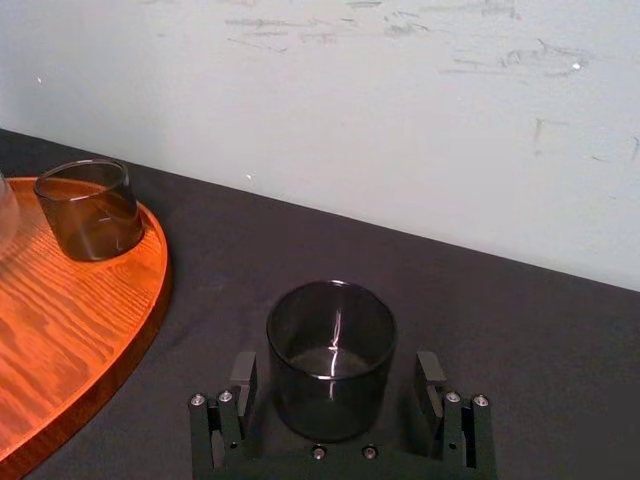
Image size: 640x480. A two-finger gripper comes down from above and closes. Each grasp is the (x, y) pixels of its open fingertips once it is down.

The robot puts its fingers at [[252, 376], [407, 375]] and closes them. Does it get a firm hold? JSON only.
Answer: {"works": true}

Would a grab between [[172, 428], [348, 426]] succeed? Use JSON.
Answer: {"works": false, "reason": "finger_hits_object"}

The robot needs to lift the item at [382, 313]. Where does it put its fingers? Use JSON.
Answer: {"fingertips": [[251, 352], [409, 363]]}

